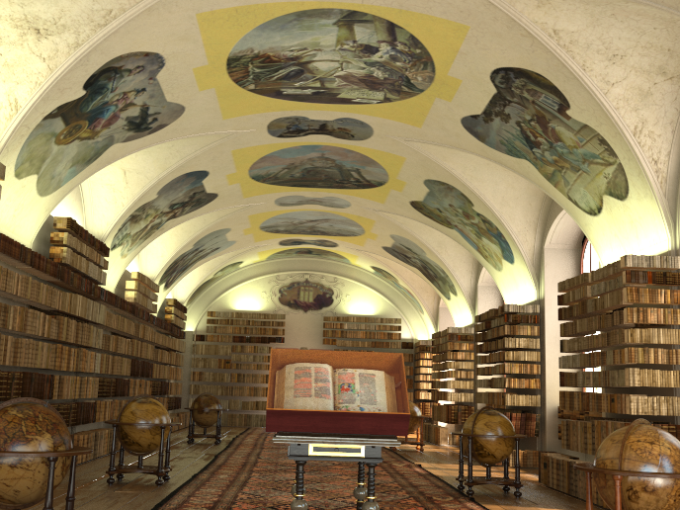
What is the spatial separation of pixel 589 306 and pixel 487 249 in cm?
888

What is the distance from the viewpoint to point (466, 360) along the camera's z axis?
2963 cm

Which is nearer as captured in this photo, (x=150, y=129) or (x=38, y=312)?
(x=38, y=312)

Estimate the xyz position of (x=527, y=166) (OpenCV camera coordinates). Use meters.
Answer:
(3.77, -1.78, 17.66)

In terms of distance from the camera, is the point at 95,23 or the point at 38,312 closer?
the point at 95,23

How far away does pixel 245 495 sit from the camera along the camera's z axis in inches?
519

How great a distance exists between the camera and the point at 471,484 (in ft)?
47.4

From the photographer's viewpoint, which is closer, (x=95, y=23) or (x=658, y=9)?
(x=658, y=9)

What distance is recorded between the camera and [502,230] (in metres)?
21.9

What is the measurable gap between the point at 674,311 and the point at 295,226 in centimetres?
1985

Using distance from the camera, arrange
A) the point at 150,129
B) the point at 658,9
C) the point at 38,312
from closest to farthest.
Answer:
1. the point at 658,9
2. the point at 38,312
3. the point at 150,129

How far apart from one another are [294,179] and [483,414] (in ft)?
38.2

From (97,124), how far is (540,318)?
1182cm

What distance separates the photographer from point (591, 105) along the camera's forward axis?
45.4 ft

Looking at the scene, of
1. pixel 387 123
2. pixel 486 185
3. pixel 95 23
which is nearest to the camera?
pixel 95 23

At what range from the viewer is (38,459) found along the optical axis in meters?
7.80

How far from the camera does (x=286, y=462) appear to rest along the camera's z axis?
19499 mm

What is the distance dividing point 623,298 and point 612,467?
20.0 ft

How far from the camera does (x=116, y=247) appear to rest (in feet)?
74.2

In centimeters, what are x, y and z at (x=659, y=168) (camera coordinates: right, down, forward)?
(508, -138, 1398)

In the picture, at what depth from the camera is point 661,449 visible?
26.6ft

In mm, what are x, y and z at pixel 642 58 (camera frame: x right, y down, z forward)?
(4476, -2901, 12944)

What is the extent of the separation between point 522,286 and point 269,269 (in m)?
18.1
